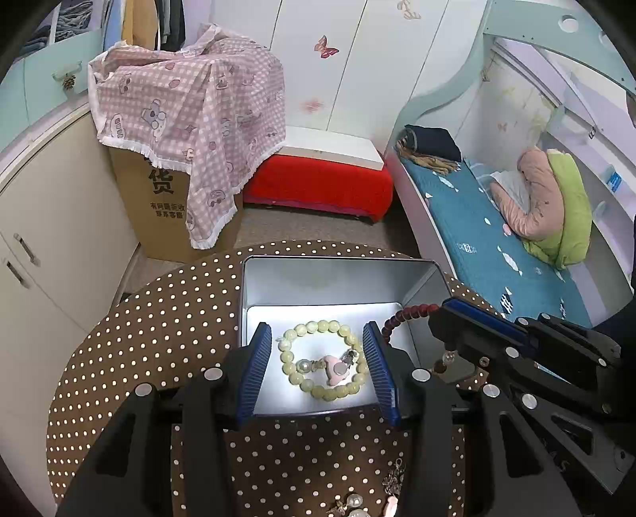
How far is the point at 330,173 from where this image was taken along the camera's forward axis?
1133mm

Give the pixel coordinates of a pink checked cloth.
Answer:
[191, 119]

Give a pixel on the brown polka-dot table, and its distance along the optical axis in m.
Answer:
(159, 330), 0.168 m

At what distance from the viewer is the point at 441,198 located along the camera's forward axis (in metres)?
0.985

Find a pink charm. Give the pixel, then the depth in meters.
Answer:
[336, 368], 0.173 meters

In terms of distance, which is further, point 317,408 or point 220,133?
point 220,133

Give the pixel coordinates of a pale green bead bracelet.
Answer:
[294,378]

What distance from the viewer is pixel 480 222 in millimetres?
954

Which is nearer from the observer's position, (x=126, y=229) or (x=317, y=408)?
(x=317, y=408)

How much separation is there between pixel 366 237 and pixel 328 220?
0.771ft

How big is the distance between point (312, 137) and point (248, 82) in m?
0.575

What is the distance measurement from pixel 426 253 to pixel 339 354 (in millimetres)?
856

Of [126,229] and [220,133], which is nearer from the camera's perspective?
[220,133]

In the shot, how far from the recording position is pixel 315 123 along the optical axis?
4.103 feet

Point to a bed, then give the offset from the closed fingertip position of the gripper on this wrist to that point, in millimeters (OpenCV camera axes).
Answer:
(477, 223), offset (724, -232, 812)

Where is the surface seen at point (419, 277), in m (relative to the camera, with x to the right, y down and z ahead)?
(0.083, 0.009, 0.191)

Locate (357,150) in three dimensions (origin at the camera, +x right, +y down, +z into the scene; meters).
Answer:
(0.204, -0.607, 1.176)

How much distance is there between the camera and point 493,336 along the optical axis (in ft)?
0.295

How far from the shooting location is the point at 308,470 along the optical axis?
12.9 cm

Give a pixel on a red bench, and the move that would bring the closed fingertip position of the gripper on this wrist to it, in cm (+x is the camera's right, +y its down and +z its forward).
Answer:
(318, 183), offset (-0.2, -44.7, 104.6)

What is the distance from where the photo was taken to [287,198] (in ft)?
4.063

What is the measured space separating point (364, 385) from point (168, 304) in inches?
6.99

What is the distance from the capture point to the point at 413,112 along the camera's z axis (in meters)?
1.148
